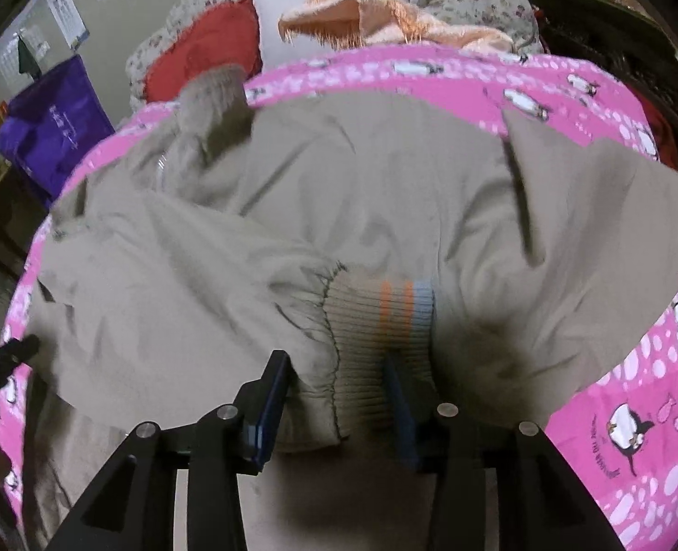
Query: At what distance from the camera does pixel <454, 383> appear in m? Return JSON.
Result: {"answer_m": 0.105}
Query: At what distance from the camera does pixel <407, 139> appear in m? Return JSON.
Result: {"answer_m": 0.134}
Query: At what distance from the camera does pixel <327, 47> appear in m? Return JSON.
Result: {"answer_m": 0.455}
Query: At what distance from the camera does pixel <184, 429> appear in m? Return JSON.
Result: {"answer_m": 0.068}
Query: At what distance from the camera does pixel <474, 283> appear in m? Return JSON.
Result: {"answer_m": 0.112}
